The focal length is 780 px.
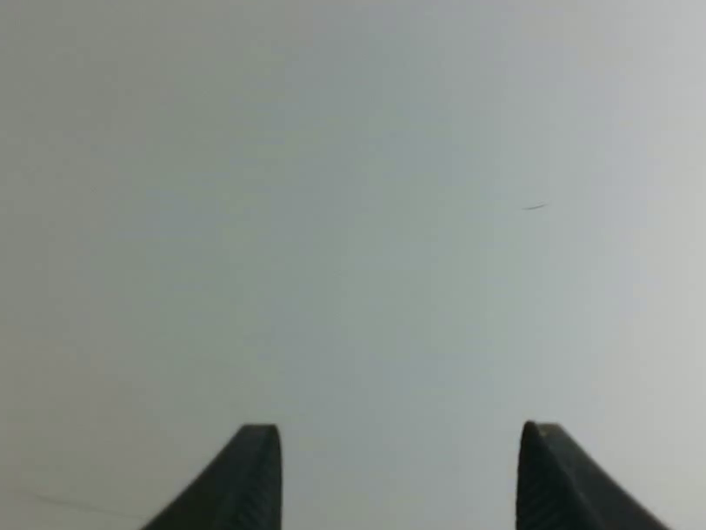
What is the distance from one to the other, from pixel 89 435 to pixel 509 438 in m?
0.42

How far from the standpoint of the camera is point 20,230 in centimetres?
61.3

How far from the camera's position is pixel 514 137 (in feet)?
2.28

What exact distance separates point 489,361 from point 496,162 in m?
0.20

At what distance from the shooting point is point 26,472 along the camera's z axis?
0.69 m

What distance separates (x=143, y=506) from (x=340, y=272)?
28.3cm

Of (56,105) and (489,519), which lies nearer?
(56,105)

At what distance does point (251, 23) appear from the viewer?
603 mm

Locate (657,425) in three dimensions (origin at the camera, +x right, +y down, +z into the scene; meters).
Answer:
(0.334, 0.176, 0.855)

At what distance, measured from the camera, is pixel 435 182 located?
0.69m

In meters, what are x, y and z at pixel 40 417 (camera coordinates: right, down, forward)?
(-0.263, 0.128, 0.670)

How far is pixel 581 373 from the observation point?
0.81 metres

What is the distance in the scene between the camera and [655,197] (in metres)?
0.75

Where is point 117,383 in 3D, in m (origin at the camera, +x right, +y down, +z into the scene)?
(-0.201, 0.101, 0.679)

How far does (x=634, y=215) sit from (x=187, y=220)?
42.1cm

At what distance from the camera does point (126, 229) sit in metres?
0.63

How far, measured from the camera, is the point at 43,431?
67.6 centimetres

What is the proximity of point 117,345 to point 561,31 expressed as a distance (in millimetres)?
458

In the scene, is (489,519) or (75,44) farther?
(489,519)

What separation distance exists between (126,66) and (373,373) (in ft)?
1.15
